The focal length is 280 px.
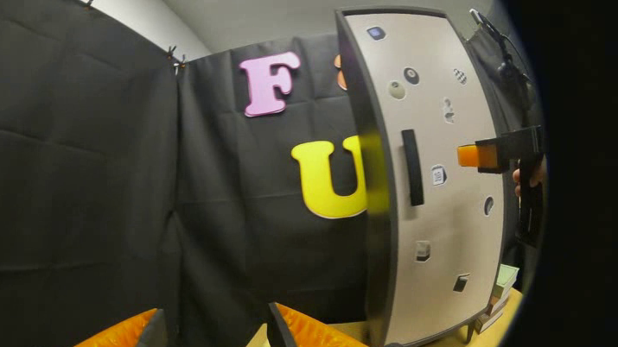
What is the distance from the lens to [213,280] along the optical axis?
981mm

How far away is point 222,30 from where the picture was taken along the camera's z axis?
8.405 feet

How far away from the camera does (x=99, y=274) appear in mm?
659

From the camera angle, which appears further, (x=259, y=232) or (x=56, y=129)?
(x=259, y=232)

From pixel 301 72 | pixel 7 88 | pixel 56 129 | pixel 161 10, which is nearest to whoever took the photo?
pixel 7 88

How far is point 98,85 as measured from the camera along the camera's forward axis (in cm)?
79.9

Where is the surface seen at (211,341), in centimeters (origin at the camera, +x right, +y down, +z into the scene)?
(-35.8, 85.5, 95.4)

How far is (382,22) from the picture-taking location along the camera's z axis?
0.567 m

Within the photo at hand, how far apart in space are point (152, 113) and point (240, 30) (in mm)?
2129

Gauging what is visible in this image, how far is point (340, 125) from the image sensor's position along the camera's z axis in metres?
1.039

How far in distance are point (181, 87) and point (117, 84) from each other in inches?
14.82

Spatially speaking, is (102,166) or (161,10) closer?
(102,166)

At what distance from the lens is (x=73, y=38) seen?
26.35 inches

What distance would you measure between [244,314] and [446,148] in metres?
0.979

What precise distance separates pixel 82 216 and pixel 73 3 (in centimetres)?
109.0

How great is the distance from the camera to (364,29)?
568 millimetres

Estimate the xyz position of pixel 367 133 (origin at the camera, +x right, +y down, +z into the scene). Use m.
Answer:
(0.151, -0.110, 0.672)

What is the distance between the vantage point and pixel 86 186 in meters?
0.690

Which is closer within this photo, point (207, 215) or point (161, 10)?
point (207, 215)

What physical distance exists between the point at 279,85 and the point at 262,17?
193.4 cm

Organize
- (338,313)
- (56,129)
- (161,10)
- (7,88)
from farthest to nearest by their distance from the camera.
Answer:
1. (161,10)
2. (338,313)
3. (56,129)
4. (7,88)

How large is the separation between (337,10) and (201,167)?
2.807 ft

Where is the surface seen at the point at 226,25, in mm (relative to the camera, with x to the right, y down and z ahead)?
(-757, -1839, 2490)
